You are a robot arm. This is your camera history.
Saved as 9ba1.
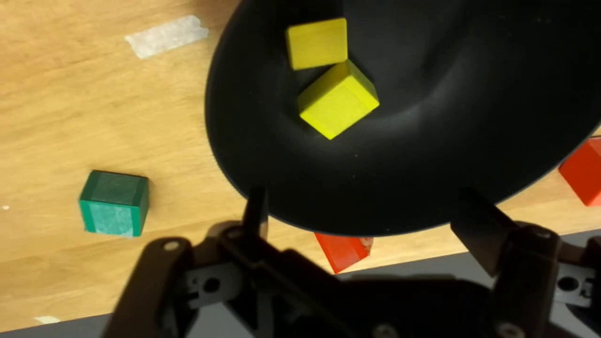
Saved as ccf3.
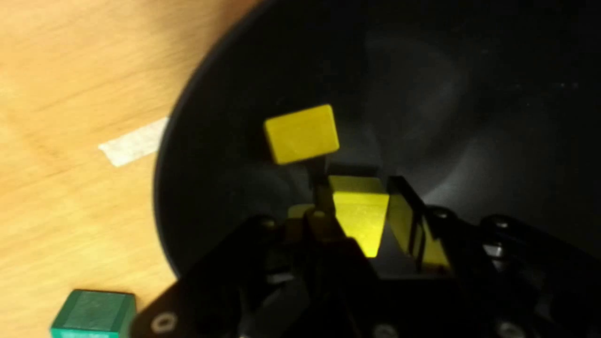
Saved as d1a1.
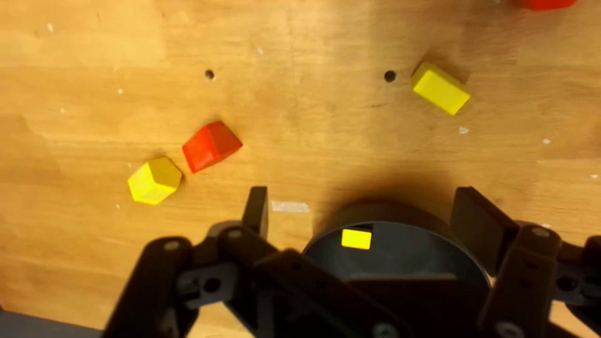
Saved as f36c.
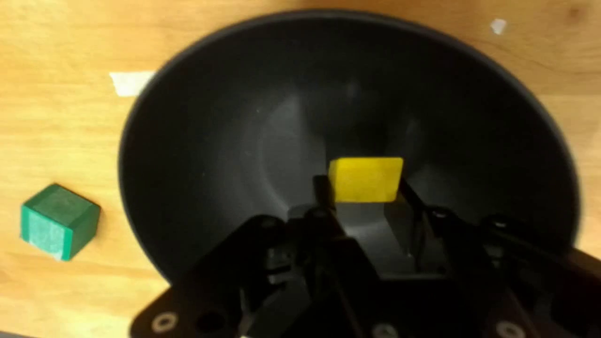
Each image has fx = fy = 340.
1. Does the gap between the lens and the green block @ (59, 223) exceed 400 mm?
Nope
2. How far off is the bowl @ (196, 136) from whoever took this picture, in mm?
160
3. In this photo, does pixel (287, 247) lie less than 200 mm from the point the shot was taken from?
Yep
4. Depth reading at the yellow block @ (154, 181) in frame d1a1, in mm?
345
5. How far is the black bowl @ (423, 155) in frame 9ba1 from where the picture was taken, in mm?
216
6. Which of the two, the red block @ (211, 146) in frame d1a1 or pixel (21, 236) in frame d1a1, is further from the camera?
pixel (21, 236) in frame d1a1
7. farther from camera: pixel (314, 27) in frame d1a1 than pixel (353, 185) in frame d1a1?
Nope
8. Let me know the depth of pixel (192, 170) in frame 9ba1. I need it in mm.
252
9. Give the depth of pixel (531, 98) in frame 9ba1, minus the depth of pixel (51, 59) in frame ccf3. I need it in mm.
27
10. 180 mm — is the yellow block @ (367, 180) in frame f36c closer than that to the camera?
Yep
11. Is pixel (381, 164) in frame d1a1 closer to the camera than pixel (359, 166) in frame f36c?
Nope
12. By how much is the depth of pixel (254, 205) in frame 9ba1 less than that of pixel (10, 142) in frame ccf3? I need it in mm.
25
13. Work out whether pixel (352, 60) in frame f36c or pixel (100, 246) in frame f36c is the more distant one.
pixel (100, 246) in frame f36c
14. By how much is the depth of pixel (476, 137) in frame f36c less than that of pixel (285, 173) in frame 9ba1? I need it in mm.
61
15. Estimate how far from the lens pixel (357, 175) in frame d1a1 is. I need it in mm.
331
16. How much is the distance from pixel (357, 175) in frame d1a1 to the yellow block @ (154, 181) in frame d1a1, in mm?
201
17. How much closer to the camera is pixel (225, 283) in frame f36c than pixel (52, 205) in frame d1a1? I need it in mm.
373
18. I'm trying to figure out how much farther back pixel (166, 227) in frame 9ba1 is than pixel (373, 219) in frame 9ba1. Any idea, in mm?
85
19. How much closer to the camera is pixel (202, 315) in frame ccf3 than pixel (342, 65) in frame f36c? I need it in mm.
65
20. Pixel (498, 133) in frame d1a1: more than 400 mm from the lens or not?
Nope
